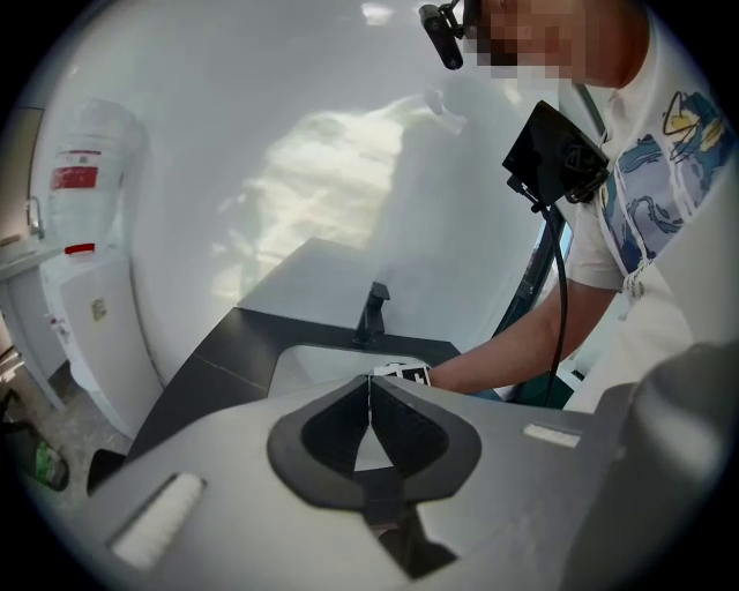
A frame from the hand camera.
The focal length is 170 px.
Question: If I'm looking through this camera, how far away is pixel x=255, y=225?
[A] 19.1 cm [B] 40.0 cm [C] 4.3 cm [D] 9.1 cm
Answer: [B]

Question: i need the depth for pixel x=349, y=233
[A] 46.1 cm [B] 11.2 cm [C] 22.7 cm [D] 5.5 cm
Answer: [A]

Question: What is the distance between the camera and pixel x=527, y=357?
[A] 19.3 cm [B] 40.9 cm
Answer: [A]

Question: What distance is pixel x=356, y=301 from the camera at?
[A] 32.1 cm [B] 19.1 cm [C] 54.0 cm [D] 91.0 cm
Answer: [C]

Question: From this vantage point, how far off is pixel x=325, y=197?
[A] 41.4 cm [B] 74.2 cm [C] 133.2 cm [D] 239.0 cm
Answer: [A]

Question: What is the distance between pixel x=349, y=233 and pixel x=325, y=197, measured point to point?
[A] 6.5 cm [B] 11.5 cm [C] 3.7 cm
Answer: [B]

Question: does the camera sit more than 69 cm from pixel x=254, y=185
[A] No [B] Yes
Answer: [A]

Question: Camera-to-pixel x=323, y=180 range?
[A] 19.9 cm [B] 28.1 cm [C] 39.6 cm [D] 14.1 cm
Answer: [C]

